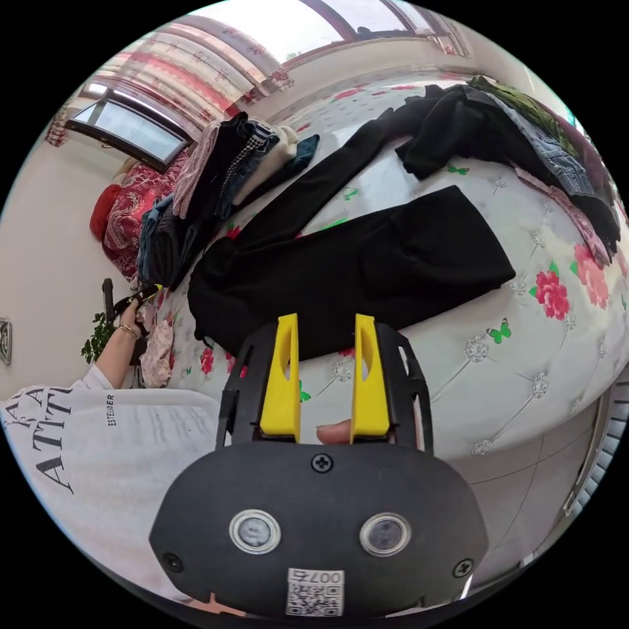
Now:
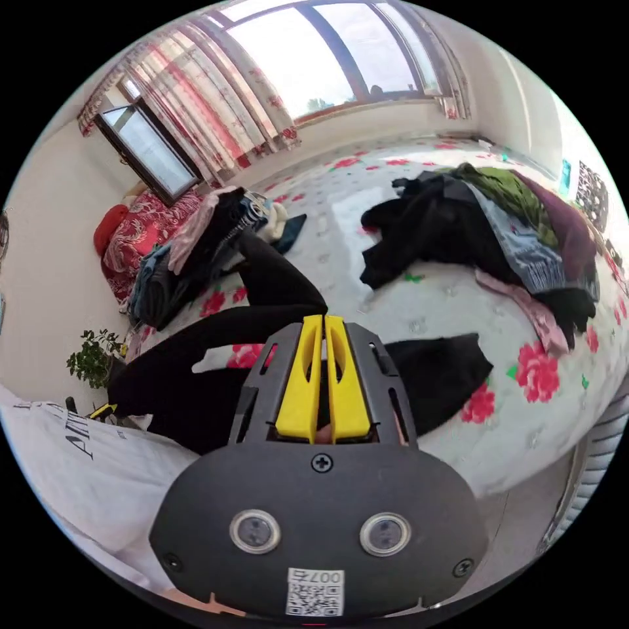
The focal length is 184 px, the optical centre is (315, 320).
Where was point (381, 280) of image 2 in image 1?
[426, 170]
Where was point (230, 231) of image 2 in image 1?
[239, 154]
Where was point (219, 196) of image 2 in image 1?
[221, 123]
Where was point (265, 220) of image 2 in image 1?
[275, 138]
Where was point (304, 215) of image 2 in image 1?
[317, 136]
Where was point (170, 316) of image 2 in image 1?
[182, 272]
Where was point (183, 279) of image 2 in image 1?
[192, 224]
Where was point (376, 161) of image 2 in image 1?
[380, 88]
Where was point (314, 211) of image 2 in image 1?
[327, 131]
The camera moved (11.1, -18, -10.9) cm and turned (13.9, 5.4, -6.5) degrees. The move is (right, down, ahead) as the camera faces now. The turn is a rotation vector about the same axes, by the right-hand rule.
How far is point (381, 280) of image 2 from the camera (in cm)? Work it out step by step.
Same point in image 1: (426, 170)
Lens distortion: too large to triangulate
Depth by eye ≈ 65.6 cm
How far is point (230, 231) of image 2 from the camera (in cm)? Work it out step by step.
Same point in image 1: (239, 154)
Lens distortion: too large to triangulate
Depth by eye ≈ 87.4 cm
